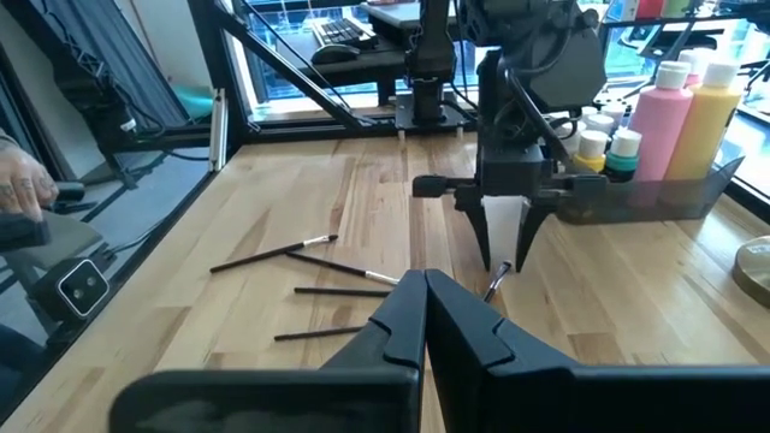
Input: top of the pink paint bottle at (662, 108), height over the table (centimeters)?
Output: 16.3
